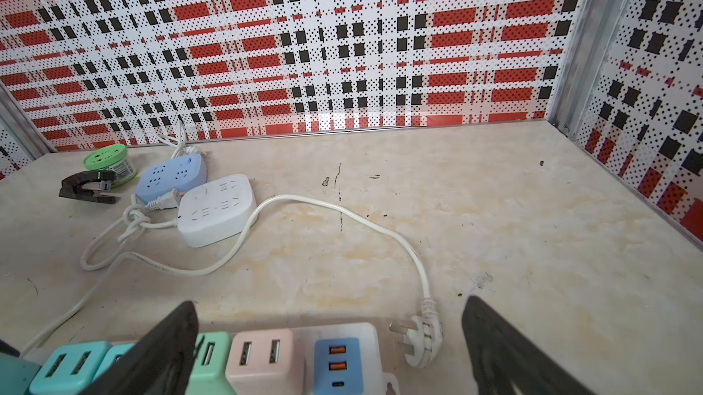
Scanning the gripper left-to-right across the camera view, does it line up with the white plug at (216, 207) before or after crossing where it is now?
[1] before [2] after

1

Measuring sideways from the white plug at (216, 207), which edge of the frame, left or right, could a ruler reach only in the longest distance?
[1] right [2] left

1

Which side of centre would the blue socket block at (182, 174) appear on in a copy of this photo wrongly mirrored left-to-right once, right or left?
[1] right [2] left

1

